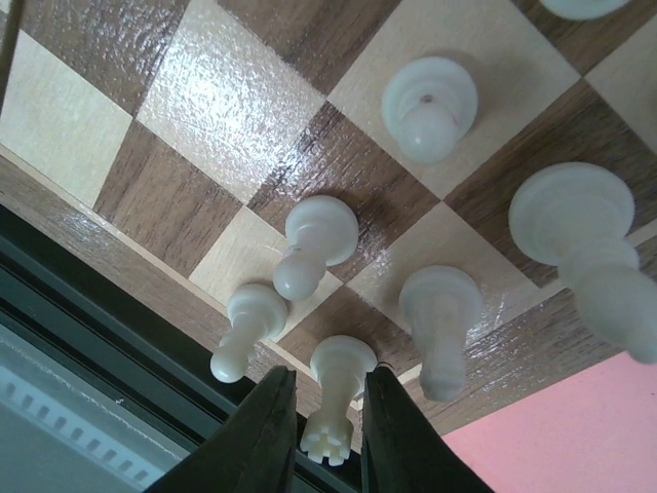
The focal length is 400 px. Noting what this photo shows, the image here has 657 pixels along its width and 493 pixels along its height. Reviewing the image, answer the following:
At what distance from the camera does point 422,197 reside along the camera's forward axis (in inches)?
3.20

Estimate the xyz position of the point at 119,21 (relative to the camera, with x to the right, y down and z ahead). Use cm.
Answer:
(-4.0, -4.3, 7.6)

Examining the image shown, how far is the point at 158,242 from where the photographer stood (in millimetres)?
103

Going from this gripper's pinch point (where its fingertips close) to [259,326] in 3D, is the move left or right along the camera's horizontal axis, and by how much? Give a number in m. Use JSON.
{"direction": "left", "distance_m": 0.018}

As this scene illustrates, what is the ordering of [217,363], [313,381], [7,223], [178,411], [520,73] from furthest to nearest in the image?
[178,411]
[7,223]
[313,381]
[217,363]
[520,73]

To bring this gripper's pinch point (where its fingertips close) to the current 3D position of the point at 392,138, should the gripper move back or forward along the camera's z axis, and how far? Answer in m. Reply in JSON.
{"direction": "back", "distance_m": 0.019}

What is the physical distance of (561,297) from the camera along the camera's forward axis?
0.086 metres

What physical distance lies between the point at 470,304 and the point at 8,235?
0.176m

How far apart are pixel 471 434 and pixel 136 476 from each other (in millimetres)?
200

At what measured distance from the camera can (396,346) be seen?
0.104 metres

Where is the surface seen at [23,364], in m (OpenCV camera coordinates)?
(-0.154, 0.060, 0.200)

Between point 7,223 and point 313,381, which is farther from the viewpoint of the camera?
point 7,223

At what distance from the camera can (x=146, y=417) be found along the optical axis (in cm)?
20.1

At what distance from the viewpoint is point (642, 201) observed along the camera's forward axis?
72 millimetres

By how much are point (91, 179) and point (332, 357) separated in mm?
74

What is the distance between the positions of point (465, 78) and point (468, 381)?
2.97 inches

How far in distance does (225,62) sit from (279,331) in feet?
0.210

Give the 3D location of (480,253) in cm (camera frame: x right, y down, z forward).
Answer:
(3.2, 0.2, 8.5)

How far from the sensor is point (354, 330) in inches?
4.09

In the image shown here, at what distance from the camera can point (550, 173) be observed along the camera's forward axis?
7.0 cm

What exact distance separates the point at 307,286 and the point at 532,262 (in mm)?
48

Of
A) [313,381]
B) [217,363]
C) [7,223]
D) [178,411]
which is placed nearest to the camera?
[217,363]

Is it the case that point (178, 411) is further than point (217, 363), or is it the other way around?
point (178, 411)

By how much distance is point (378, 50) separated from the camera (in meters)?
0.069

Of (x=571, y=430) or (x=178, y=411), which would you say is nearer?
(x=571, y=430)

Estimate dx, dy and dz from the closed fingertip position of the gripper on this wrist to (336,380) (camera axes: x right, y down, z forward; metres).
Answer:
(0.001, 0.000, 0.004)

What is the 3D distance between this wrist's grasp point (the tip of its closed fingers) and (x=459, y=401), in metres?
0.038
